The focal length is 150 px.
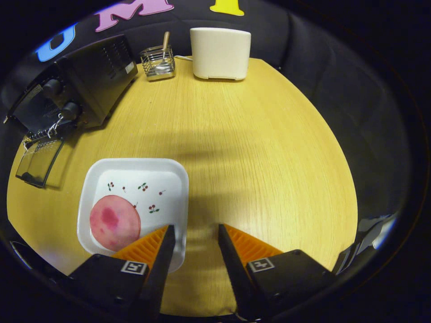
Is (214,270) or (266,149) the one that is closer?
(214,270)

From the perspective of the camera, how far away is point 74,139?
0.680 feet

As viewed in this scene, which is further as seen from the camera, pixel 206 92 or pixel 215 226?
pixel 206 92

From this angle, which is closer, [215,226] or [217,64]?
[215,226]

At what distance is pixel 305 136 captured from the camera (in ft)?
0.733

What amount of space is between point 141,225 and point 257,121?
9.53 inches

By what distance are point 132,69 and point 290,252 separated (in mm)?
493

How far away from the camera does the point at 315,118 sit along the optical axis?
25.8 centimetres

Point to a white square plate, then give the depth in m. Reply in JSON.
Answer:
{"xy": [157, 179], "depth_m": 0.172}

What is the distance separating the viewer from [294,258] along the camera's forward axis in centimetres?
6.3

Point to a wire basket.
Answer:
[159, 63]

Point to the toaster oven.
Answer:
[77,88]

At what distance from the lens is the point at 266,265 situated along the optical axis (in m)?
0.062

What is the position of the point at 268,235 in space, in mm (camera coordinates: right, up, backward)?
(64, -95, -142)

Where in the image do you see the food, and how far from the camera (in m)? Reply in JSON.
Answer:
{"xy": [114, 221], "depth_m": 0.135}

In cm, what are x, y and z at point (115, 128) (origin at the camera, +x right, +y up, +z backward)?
(-17.9, 7.3, -21.9)

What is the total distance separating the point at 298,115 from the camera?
0.832 ft

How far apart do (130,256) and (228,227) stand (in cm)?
9.8

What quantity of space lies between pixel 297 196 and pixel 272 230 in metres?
0.059

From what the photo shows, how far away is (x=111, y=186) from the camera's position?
162 mm

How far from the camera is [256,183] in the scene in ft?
0.574

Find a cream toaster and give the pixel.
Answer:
(220, 53)
